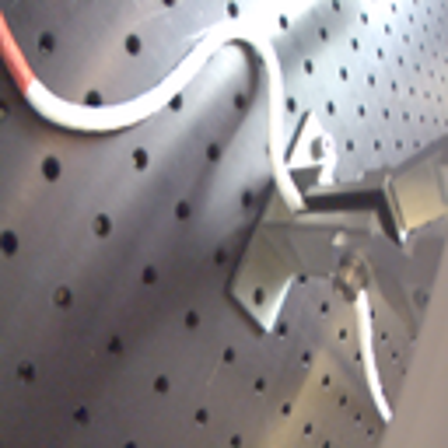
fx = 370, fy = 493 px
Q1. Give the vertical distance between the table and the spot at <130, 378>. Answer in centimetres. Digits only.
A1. 0.0

